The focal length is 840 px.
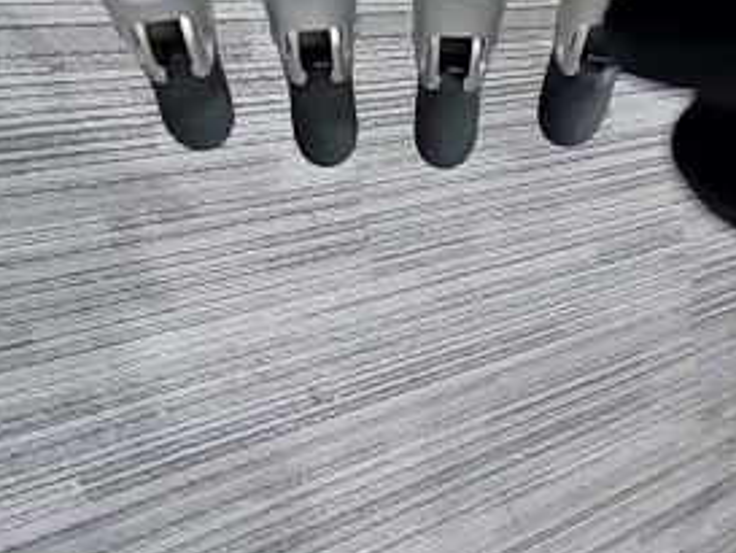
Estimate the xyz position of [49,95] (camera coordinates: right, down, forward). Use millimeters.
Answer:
(-217, -123, 615)

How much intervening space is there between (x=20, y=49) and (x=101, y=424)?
265 mm

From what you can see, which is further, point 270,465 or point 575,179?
point 575,179

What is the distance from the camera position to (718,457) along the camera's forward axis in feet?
3.467

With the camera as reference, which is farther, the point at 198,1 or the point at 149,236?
the point at 149,236

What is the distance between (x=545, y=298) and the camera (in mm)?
878

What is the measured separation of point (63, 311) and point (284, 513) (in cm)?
24.8

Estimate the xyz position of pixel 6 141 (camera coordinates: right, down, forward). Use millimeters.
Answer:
(-241, -89, 601)

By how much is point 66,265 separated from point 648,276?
0.641 m

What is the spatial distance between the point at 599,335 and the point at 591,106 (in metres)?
0.818

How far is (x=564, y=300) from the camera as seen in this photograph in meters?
0.893

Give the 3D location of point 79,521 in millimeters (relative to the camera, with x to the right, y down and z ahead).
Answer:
(-210, 181, 627)

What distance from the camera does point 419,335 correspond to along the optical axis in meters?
0.791

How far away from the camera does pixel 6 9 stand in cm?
60.0

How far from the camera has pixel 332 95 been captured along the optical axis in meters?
0.177

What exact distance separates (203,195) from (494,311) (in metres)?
0.318

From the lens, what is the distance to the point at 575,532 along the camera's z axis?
913 mm

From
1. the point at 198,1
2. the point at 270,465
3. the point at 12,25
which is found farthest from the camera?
the point at 270,465

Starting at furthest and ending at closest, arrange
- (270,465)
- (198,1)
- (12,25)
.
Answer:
1. (270,465)
2. (12,25)
3. (198,1)

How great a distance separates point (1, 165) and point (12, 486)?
220mm

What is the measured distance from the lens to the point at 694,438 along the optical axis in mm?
1029

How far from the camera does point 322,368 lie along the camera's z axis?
2.412 feet
